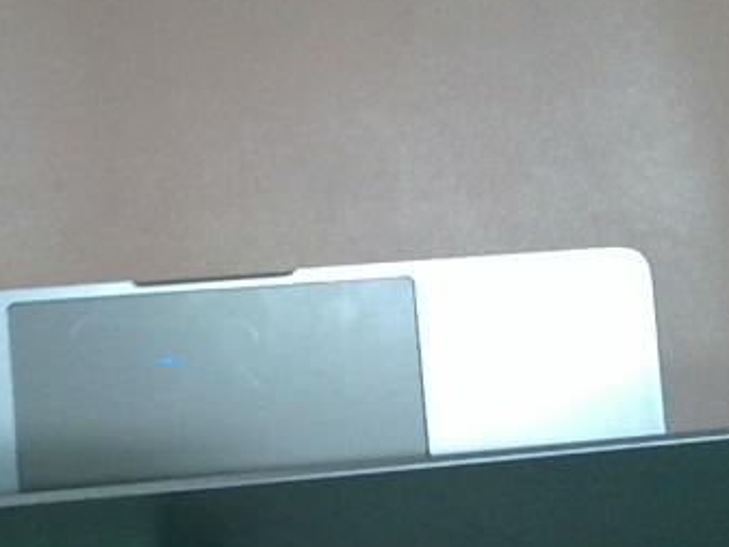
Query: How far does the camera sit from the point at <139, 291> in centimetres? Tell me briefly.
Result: Close to 27.0 centimeters.
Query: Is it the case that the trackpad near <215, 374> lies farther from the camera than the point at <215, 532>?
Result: yes
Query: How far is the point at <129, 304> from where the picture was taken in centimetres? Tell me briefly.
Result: Roughly 26.8 centimeters.
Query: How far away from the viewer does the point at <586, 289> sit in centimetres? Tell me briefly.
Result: It's 30.4 centimeters away.
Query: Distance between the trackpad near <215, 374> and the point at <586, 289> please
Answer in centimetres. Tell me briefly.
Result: Close to 13.2 centimeters.
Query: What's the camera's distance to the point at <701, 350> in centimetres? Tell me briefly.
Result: The camera is 31.7 centimeters from the point at <701, 350>.
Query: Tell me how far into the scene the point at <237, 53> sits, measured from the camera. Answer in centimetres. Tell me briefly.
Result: 29.1 centimeters or so.
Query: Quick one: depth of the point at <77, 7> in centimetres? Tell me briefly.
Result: 28.0 centimeters from the camera.
